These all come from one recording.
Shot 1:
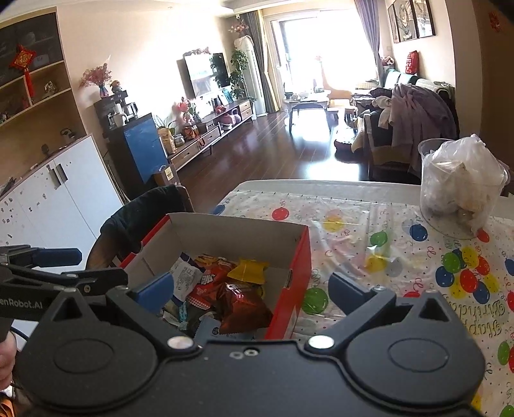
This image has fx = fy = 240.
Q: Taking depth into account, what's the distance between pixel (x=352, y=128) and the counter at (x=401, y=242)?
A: 2.90 meters
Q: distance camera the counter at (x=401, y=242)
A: 0.40 meters
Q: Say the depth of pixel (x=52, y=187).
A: 1.29 meters
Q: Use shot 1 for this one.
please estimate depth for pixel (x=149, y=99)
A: 2.40 meters
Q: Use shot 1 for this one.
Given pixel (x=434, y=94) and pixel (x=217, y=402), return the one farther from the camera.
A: pixel (x=434, y=94)
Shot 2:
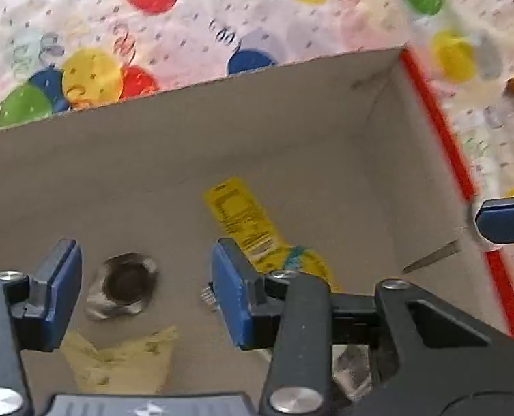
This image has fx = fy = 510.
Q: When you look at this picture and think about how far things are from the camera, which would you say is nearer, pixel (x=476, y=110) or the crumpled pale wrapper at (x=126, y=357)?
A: the crumpled pale wrapper at (x=126, y=357)
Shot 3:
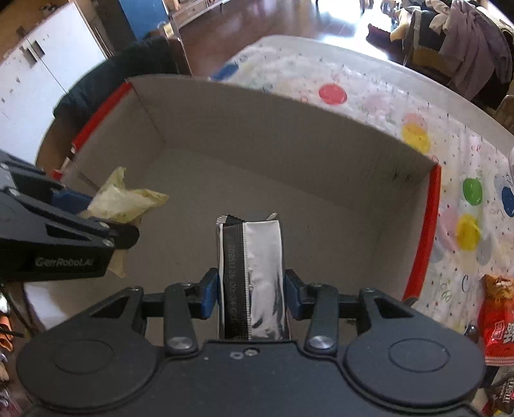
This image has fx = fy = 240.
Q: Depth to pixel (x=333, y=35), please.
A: 1.63 meters
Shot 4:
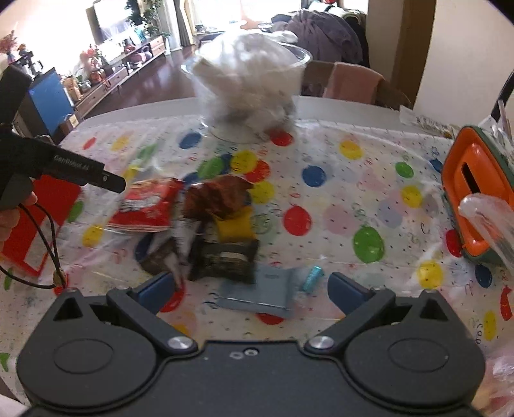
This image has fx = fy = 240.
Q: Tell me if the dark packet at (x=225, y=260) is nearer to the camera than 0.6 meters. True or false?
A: true
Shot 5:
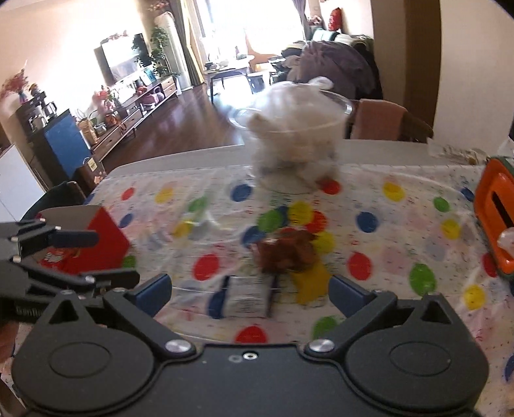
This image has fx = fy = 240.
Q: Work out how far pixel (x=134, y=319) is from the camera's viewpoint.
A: 0.06 meters
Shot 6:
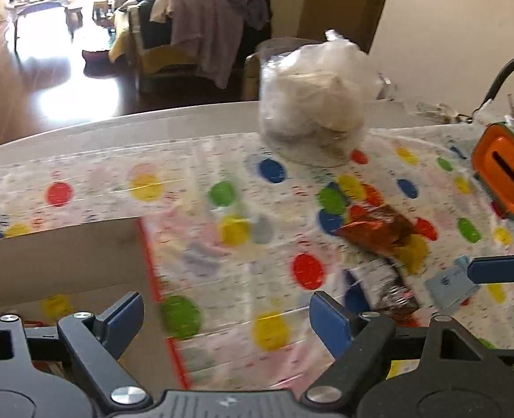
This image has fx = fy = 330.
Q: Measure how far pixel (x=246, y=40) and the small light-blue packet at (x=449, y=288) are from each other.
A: 1.84 meters
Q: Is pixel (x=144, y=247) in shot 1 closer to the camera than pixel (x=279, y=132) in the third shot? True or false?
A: false
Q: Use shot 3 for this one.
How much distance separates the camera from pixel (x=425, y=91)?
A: 0.28 meters
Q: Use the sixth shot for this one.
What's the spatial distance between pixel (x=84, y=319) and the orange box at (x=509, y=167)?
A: 0.74 meters
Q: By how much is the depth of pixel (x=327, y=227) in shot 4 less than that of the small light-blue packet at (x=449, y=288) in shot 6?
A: 0.10 meters
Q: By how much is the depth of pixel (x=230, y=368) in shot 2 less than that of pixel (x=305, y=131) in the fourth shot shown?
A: 0.13 meters
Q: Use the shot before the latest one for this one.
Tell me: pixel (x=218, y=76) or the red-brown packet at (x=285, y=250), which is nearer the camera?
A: the red-brown packet at (x=285, y=250)
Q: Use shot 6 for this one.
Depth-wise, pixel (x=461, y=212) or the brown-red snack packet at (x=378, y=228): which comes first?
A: the brown-red snack packet at (x=378, y=228)
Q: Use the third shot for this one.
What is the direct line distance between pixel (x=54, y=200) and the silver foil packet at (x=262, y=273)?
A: 0.16 meters
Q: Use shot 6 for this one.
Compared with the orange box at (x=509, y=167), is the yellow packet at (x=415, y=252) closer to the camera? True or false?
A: true
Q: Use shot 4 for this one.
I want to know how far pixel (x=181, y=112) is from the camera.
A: 0.52 meters
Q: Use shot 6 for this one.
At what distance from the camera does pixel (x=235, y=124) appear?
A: 0.58 meters
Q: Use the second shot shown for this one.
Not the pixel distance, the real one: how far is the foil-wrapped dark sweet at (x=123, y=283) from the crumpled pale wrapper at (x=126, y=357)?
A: 0.05 meters
